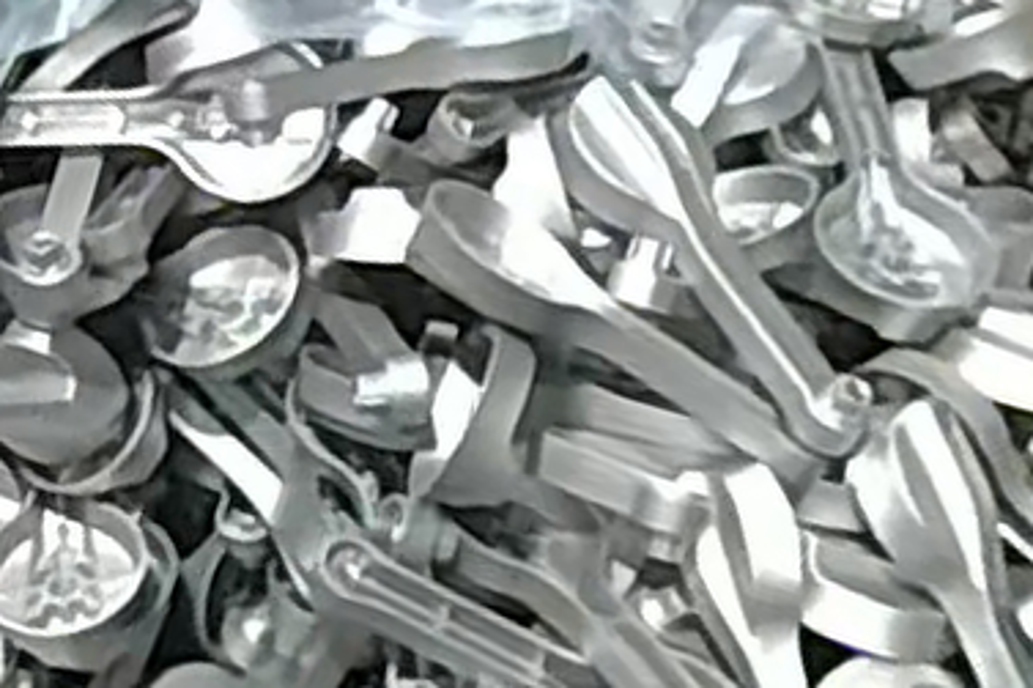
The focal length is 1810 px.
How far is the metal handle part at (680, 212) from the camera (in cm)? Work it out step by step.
Endpoints: (569, 97), (867, 425)
Real span ≈ 14.0 cm
Span in pixels = √((867 − 569)² + (425 − 97)²) = 443 px
Depth = focal length × real span / span in pixels = 1810 × 14.0 / 443 = 57.2 cm
